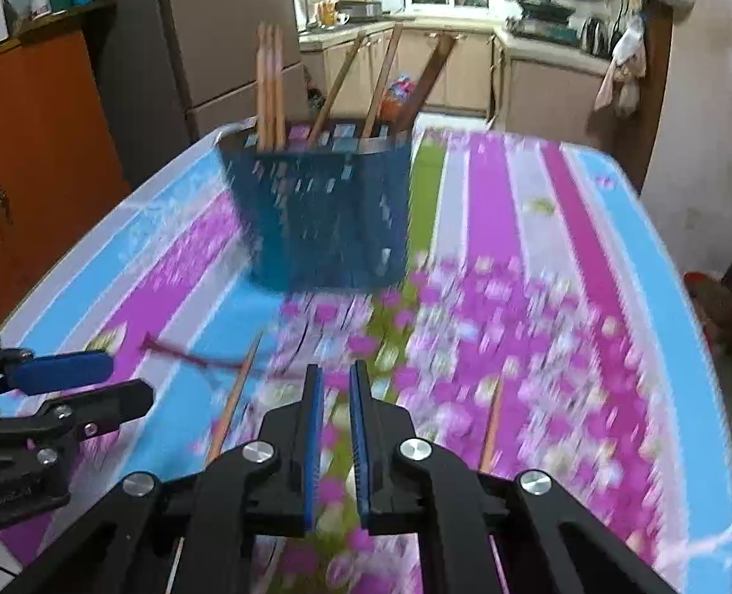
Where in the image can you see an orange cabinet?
[7, 183]

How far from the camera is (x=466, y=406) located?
0.850 feet

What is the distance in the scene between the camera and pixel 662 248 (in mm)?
377

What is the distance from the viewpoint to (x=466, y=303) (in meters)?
0.330

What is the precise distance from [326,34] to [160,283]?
6.371 ft

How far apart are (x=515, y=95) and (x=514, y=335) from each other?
4.833ft

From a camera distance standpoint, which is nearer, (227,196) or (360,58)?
(227,196)

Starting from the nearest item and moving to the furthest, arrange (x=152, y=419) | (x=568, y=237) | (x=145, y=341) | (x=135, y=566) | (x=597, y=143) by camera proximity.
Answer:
(x=135, y=566)
(x=152, y=419)
(x=145, y=341)
(x=568, y=237)
(x=597, y=143)

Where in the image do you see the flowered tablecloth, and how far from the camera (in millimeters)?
(586,278), 346 millimeters

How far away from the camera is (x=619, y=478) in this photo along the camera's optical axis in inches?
8.02

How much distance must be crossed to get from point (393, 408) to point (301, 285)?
25.3cm

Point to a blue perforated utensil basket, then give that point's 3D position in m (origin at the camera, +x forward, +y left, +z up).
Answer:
(328,221), at (0.288, 0.028, 0.057)

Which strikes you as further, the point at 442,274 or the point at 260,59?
the point at 442,274

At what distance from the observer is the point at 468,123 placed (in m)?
2.721

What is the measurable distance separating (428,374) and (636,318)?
0.713ft

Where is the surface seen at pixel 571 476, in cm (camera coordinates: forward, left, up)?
(21.1, -13.9, -12.0)

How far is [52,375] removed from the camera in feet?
0.436

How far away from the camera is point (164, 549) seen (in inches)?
2.33

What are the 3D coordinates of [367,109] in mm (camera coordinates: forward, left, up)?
(2171, -22, 1149)

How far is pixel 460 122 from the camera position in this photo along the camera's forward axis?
8.992 feet
